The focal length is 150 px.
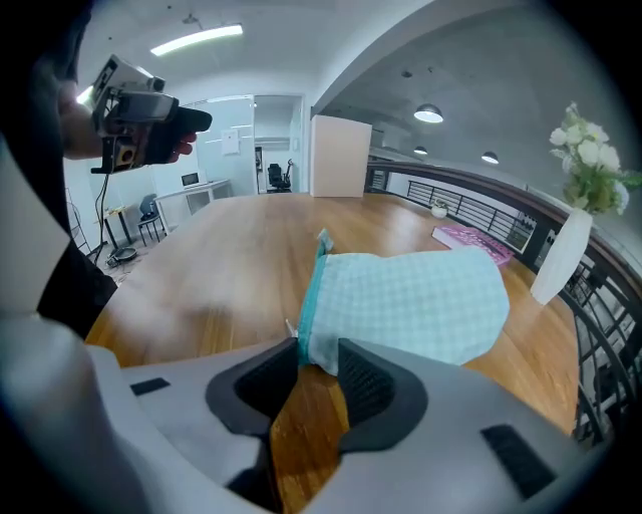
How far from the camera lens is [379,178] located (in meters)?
5.476

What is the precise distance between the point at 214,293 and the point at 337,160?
2.046 feet

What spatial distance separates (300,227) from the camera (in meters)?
0.323

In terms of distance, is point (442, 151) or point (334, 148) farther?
point (442, 151)

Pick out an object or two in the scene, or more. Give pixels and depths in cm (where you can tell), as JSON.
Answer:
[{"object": "teal zipper", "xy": [313, 285], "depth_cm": 15.6}, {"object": "pouch", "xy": [415, 300]}]

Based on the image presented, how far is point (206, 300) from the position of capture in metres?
0.147

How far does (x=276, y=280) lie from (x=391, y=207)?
549 mm

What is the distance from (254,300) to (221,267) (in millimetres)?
91

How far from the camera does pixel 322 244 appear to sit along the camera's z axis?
234mm

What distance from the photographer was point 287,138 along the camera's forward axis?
3.671m

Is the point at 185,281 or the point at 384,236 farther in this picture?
the point at 384,236

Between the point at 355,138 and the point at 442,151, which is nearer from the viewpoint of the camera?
the point at 355,138

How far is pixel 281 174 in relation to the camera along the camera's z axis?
4138 mm

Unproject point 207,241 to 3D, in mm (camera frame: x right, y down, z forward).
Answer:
(-229, -44, 262)

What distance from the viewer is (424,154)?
13.394 ft

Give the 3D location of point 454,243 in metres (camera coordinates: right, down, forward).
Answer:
(0.295, -0.044, 0.269)

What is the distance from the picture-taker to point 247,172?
7.800 ft

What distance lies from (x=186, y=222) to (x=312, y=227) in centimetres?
39.1
